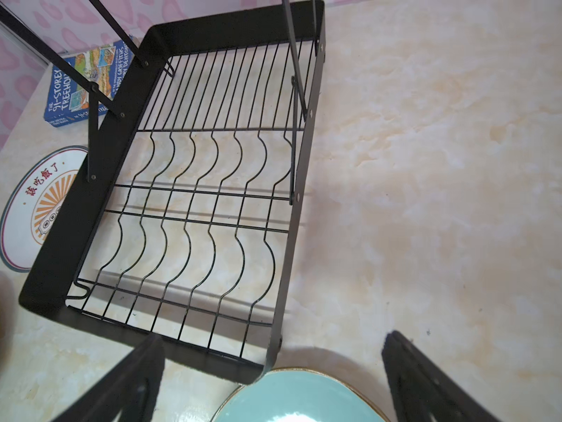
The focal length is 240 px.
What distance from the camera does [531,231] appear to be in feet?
0.77

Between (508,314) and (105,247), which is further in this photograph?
(105,247)

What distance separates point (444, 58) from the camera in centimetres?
32.0

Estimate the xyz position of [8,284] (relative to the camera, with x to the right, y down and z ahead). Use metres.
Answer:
(-0.427, 0.107, 0.349)

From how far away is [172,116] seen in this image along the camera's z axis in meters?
0.39

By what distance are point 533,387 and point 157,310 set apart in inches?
14.39

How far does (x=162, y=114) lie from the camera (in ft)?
1.31

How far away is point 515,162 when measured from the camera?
25.9 cm

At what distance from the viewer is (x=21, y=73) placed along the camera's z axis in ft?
1.83

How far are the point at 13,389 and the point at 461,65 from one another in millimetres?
694

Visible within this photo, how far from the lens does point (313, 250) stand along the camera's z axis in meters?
0.27

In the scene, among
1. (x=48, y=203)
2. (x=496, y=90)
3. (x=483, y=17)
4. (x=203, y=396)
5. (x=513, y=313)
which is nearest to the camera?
(x=513, y=313)

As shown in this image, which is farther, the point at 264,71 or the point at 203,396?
the point at 264,71

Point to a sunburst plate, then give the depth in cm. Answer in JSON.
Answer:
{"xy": [34, 204], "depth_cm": 38.7}

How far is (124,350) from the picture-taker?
0.28m

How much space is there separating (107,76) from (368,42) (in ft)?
1.52

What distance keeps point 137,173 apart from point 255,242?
9.25 inches

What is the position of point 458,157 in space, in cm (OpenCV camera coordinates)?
(19.8, -5.6, 27.3)
